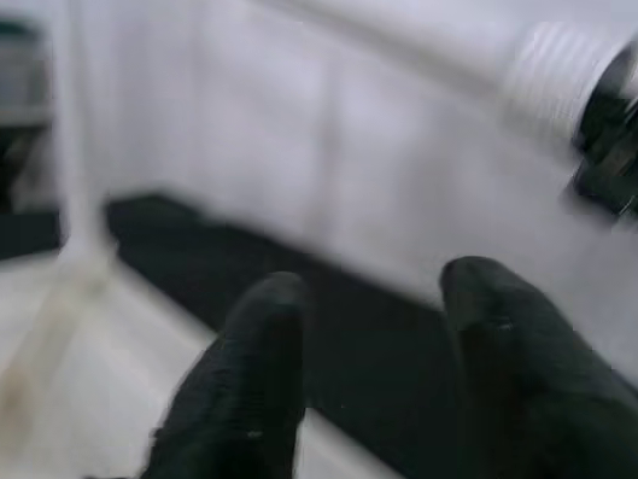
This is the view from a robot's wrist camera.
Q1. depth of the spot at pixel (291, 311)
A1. 8.2 cm.

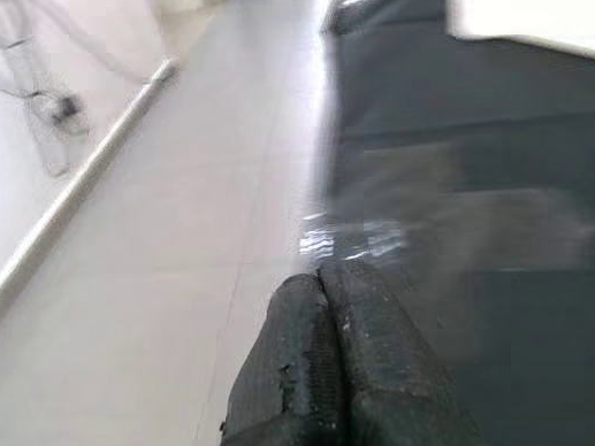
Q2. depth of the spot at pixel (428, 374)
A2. 6.3 cm.

